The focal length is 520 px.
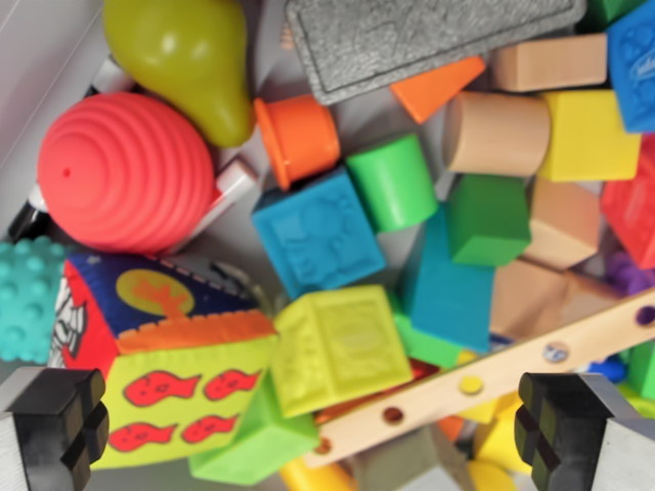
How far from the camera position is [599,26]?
0.265 m

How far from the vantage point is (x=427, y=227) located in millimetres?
309

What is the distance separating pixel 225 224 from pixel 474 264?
15.0 cm

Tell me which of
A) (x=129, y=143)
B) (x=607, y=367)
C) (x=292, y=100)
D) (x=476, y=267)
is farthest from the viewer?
(x=607, y=367)

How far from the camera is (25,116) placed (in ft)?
0.894

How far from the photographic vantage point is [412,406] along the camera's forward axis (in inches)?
12.19

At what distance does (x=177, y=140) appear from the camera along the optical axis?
24.5cm

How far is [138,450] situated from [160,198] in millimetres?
116

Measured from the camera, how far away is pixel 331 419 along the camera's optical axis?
0.323 metres

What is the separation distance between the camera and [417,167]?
0.903 ft

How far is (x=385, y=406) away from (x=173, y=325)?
5.79 inches

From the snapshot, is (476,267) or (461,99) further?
(476,267)

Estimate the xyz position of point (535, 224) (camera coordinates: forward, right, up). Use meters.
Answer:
(0.296, 0.114, 0.013)

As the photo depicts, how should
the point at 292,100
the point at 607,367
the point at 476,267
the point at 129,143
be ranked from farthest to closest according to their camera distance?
the point at 607,367
the point at 476,267
the point at 292,100
the point at 129,143

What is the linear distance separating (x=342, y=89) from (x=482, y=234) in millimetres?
104

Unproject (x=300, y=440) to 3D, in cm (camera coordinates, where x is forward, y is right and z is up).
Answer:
(30.2, -2.0, -11.2)

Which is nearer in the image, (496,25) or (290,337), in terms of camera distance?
(496,25)

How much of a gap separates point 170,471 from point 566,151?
320mm

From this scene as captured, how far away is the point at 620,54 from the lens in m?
0.251

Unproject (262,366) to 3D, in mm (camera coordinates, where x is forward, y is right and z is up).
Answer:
(252, -35, -58)

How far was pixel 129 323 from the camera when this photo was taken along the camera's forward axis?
0.215 m

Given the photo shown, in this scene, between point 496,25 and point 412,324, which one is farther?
point 412,324

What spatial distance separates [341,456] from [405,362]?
0.084 meters
